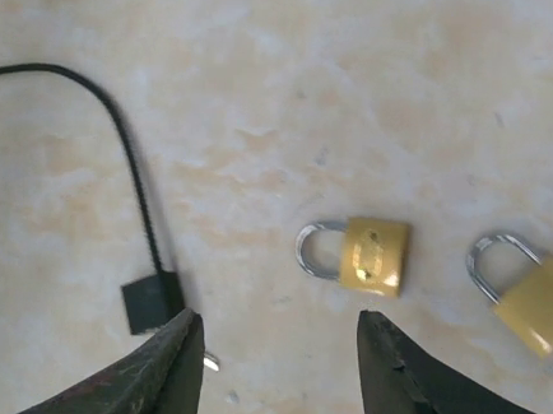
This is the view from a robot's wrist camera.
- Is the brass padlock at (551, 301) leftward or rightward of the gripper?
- Right.
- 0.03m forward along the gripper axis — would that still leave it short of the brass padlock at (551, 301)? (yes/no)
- Yes.
